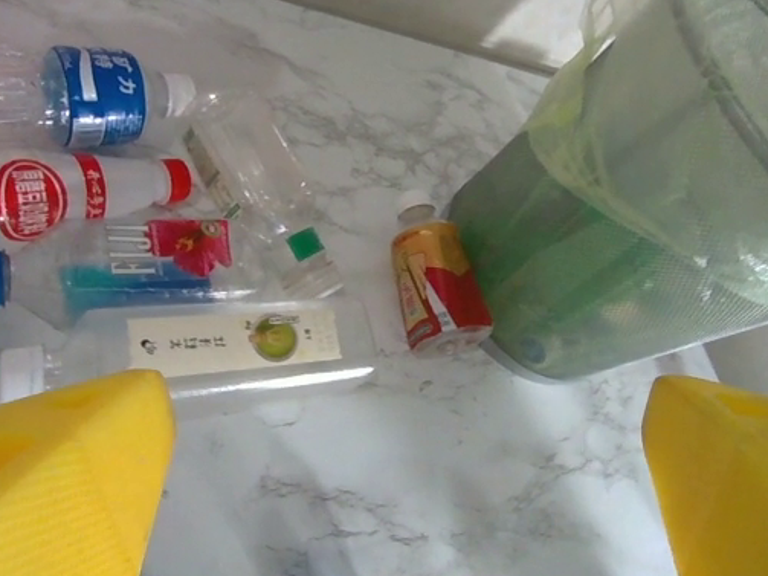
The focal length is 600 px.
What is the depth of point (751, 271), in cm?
33.4
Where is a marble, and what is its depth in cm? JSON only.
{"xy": [457, 472], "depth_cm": 44.1}
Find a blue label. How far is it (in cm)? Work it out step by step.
Pixel: (104, 78)
Edges: (96, 48), (110, 143)
Apparent span = √((110 - 96)² + (143 - 48)²) = 96 px
Physical span ≈ 6.0 cm
Distance from the camera = focal length · physical span / apparent span = 600 · 6.0 / 96 = 37.5 cm
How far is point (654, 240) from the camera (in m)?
0.361
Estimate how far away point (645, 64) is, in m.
0.347
